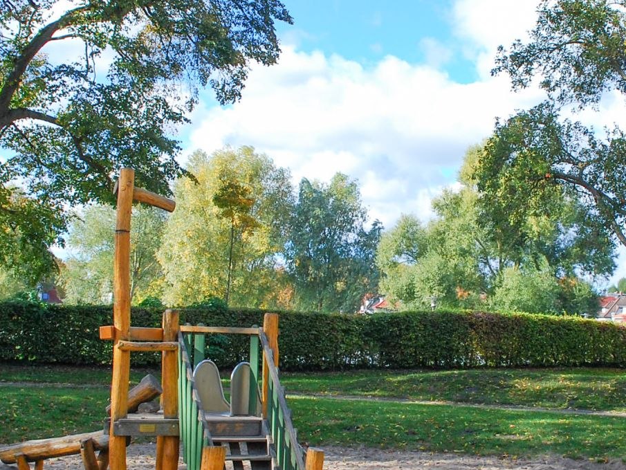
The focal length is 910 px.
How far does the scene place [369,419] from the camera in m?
14.0

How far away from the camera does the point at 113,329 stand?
295 inches

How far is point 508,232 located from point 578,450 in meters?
11.5

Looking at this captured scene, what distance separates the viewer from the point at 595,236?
22.2 m

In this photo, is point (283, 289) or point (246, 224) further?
point (283, 289)

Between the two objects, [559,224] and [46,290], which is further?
[46,290]

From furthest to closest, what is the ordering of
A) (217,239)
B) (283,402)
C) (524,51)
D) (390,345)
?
1. (217,239)
2. (390,345)
3. (524,51)
4. (283,402)

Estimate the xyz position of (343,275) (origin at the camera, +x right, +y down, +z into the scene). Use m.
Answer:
(1.80, 2.33, 52.66)

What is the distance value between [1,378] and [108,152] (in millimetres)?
5818

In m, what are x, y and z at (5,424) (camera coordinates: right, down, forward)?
(-4.21, 2.62, 13.09)

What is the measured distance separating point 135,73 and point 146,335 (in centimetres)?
1613

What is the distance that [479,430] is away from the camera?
1302 centimetres

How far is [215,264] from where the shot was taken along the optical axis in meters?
44.0

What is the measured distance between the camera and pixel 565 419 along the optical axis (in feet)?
46.1

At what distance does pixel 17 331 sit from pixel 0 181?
3.76 meters

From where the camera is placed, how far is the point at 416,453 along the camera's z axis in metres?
11.8

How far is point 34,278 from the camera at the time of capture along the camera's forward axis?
27.0 meters

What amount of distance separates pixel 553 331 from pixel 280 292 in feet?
83.6

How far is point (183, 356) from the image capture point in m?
7.53

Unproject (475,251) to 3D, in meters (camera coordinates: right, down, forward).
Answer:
(8.71, 0.89, 47.93)

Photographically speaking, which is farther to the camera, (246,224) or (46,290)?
(46,290)

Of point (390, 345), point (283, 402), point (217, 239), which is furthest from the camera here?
point (217, 239)

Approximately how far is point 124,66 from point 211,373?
16840 mm
